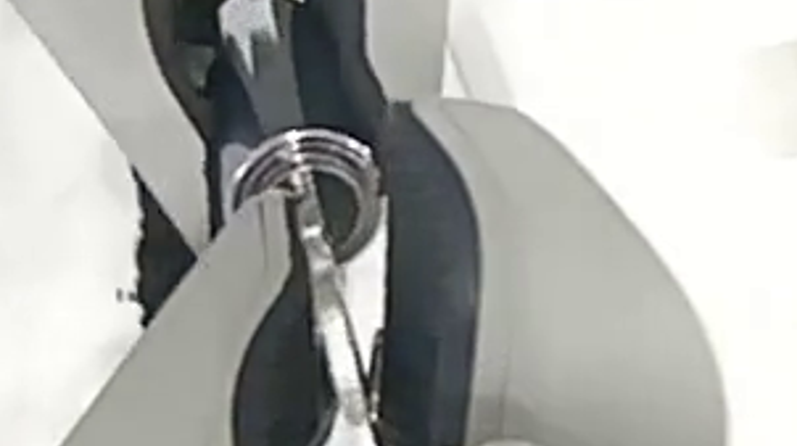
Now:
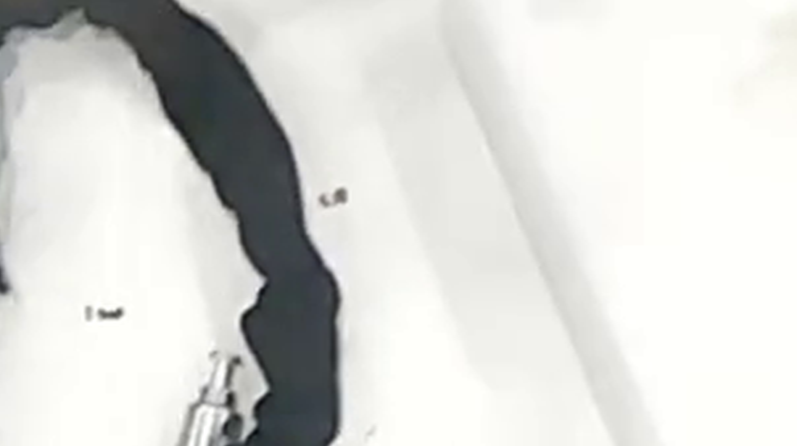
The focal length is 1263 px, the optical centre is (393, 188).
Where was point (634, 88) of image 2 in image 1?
[622, 116]
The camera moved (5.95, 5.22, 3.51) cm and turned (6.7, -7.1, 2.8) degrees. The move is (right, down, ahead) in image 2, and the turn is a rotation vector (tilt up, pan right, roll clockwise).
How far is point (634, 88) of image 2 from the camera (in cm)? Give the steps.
In image 1: (622, 116)
Lens distortion: small
With the camera's turn undone = (622, 116) rotated by (-6.7, 7.1, -2.8) degrees = (788, 249)
Shift in y = 249 − 88 = 161 px
Pixels from centre = 249 − 188 = 61 px
Depth = (focal length × move down − pixels from centre × move ahead) / shift = (1263 × 5.22 − 61 × 3.51) / 161 = (6592.86 − 214.11) / 161 = 6378.75 / 161 = 39.6 cm
